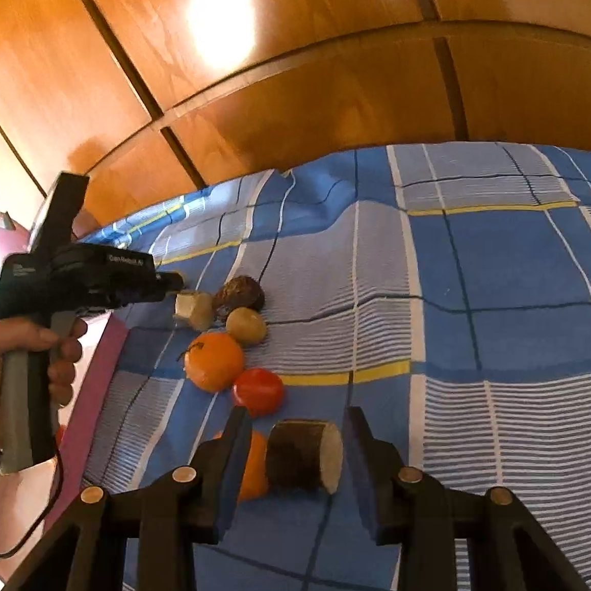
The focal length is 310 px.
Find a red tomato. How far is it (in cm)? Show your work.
Location: (257, 389)
Edge pixels: (238, 375), (279, 407)
Apparent size = √((279 − 238)² + (407 − 375)²) = 52 px
Real size ≈ 3.0 cm
Distance = focal length × real size / apparent size = 310 × 3.0 / 52 = 17.9 cm
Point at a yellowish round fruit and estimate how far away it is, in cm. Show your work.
Location: (246, 326)
Edge pixels: (230, 312), (263, 340)
Apparent size = √((263 − 230)² + (340 − 312)²) = 43 px
Real size ≈ 3.1 cm
Distance = focal length × real size / apparent size = 310 × 3.1 / 43 = 22.3 cm
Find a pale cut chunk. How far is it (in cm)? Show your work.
Location: (195, 309)
Edge pixels: (193, 329), (195, 292)
Apparent size = √((195 − 193)² + (329 − 292)²) = 37 px
Real size ≈ 3.0 cm
Distance = focal length × real size / apparent size = 310 × 3.0 / 37 = 25.1 cm
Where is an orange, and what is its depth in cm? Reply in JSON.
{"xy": [255, 467], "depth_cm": 13.5}
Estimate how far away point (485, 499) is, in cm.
6.4
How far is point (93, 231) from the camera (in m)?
0.55
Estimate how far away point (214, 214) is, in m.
0.37
